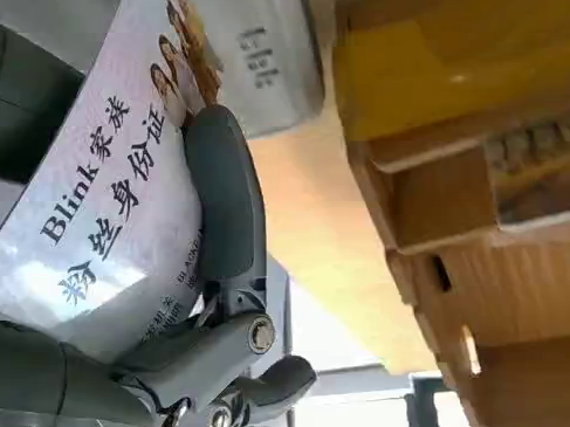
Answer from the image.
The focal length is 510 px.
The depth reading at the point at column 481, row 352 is 9.8 inches.
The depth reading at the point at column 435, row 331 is 7.2 inches.
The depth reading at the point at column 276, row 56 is 6.2 inches.
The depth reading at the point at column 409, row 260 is 6.9 inches.
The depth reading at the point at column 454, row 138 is 5.3 inches.
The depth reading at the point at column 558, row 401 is 8.8 inches.
